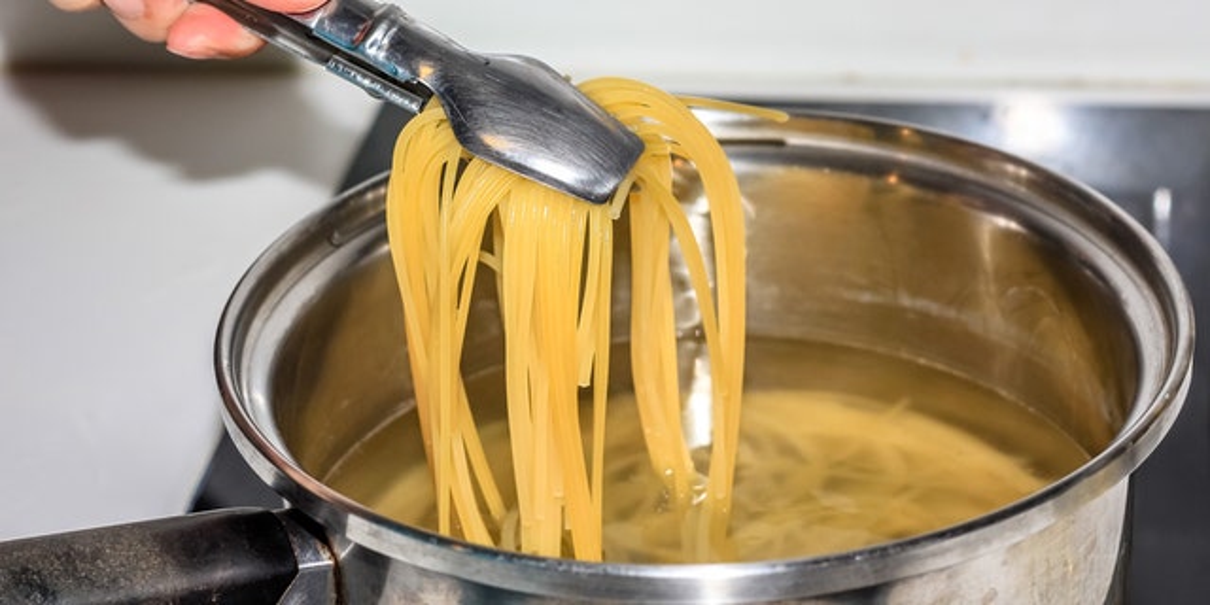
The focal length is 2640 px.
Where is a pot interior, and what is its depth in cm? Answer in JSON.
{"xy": [813, 307], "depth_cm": 60.6}
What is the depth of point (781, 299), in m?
0.607
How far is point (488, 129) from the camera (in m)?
0.496
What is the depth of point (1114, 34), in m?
0.739
